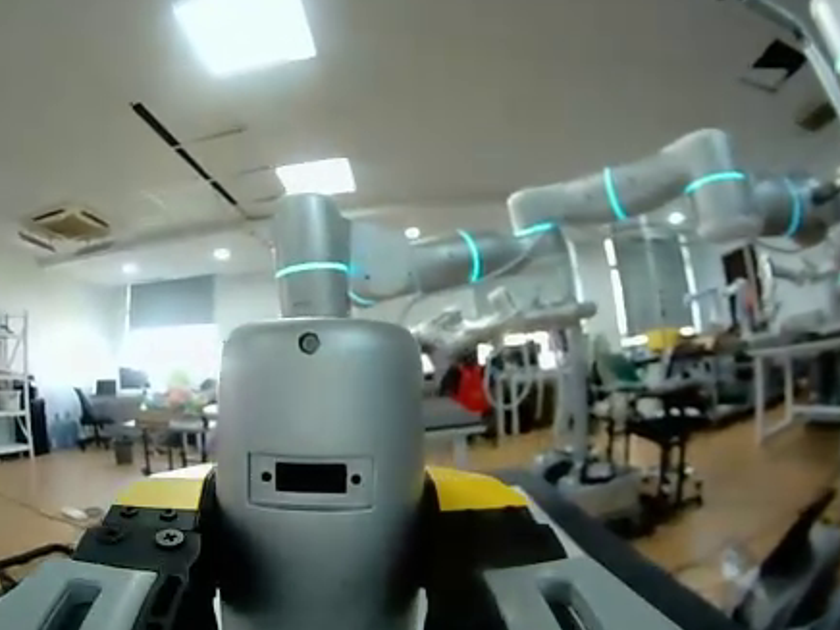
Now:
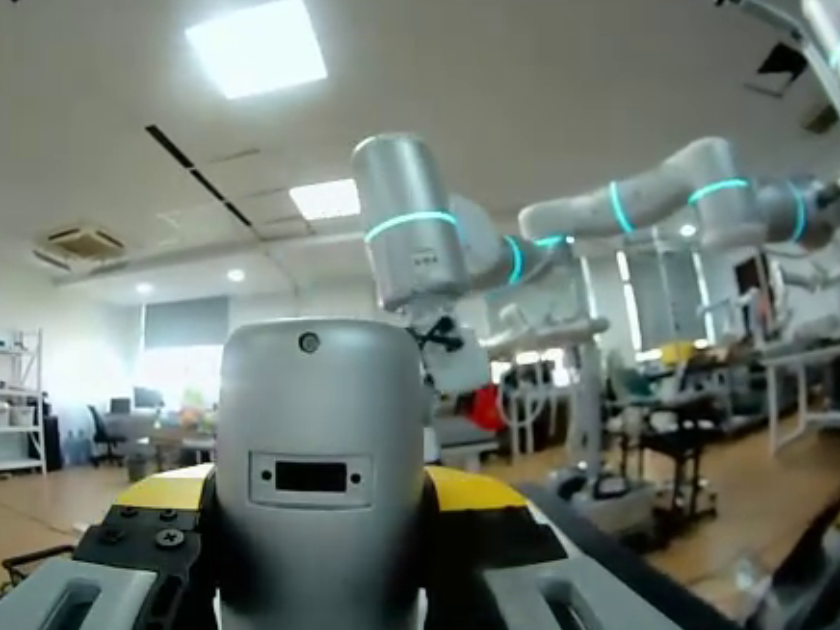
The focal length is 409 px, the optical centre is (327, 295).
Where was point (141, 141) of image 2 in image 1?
[127, 120]
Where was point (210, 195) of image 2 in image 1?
[196, 174]
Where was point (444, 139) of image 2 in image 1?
[433, 120]
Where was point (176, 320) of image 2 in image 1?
[161, 299]
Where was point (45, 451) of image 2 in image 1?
[32, 436]
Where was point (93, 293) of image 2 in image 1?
[78, 274]
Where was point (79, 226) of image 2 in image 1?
[64, 207]
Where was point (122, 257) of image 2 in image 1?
[107, 237]
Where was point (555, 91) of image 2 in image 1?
[547, 75]
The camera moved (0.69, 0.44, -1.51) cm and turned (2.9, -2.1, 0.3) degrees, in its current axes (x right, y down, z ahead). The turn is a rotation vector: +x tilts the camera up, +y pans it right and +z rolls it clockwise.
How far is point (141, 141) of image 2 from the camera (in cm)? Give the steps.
Match in image 1: (127, 120)
Lens distortion: too large to triangulate
Estimated depth ≈ 243.1 cm
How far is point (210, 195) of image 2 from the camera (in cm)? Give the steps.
Match in image 1: (196, 174)
Lens distortion: too large to triangulate
Estimated depth ≈ 329.6 cm
